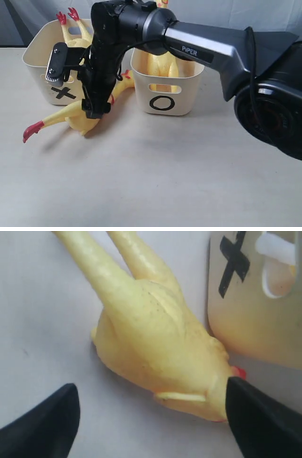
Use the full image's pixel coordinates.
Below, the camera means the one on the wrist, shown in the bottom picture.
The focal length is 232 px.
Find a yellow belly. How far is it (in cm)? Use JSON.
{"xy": [155, 350], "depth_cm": 13.8}
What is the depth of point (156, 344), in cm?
13.8
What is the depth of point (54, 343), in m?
0.207
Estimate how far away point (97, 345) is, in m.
0.172
